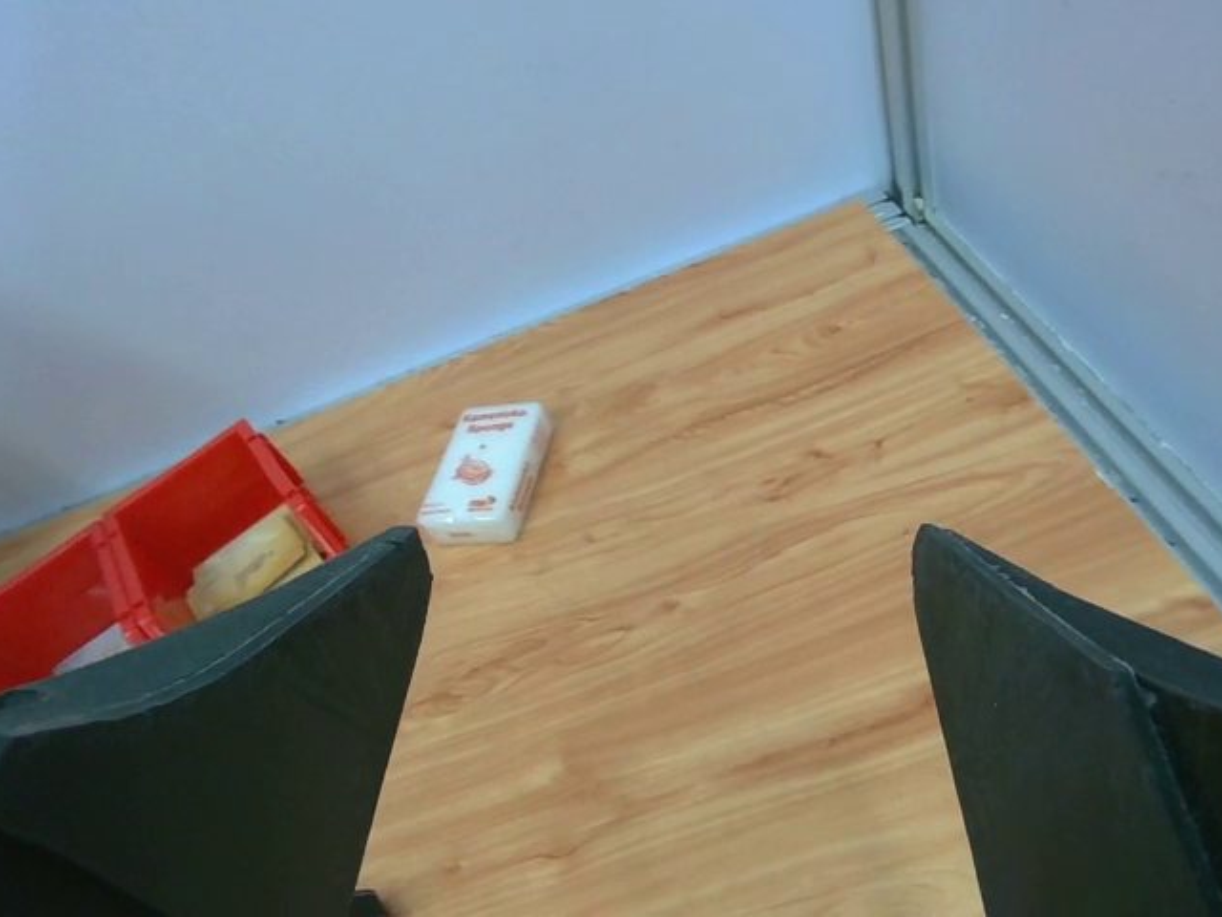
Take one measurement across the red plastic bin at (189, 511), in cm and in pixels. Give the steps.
Physical size ≈ 13.2 cm
Edge pixels: (118, 567), (302, 481)
Size in the image = √((302 - 118)² + (567 - 481)²) = 203 px
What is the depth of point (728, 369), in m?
0.621
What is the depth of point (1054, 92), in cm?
48.5
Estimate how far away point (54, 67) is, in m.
0.549
